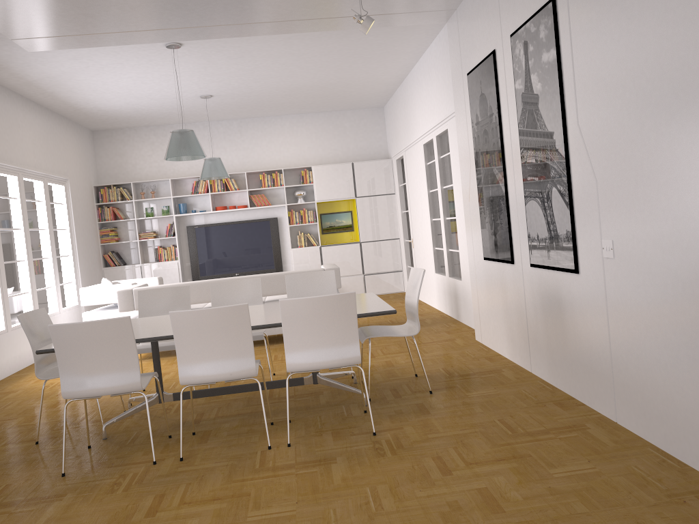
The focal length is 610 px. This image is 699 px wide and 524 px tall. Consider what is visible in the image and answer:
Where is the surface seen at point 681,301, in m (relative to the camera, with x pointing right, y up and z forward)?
(1.59, -0.25, 2.89)

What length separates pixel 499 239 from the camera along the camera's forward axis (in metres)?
5.30

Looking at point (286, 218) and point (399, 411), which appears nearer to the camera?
point (399, 411)

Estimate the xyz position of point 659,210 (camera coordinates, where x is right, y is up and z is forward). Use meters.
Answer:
(1.53, 0.19, 2.99)

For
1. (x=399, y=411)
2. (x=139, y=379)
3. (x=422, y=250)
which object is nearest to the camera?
(x=139, y=379)

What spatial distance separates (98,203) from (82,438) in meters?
7.14

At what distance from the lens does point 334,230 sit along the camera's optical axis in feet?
37.3

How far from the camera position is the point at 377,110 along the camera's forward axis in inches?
452

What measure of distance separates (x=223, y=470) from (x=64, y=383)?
3.65 ft

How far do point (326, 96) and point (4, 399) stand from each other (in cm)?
651

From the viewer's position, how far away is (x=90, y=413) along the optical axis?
16.4 feet

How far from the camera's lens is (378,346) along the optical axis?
21.5 ft

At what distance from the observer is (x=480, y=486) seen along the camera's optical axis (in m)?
2.97

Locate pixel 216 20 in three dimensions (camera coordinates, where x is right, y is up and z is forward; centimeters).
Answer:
(-122, 210, 553)

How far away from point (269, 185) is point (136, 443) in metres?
7.30

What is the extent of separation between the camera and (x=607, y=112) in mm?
3377

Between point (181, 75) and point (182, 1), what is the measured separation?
2986 mm

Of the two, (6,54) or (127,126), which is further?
(127,126)

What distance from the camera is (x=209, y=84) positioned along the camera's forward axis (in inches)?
334

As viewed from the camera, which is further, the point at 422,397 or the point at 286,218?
the point at 286,218

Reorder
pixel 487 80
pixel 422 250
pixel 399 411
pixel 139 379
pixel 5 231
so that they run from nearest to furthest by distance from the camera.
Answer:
pixel 139 379
pixel 399 411
pixel 487 80
pixel 5 231
pixel 422 250

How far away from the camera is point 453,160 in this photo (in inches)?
281

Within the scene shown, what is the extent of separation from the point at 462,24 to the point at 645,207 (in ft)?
10.8
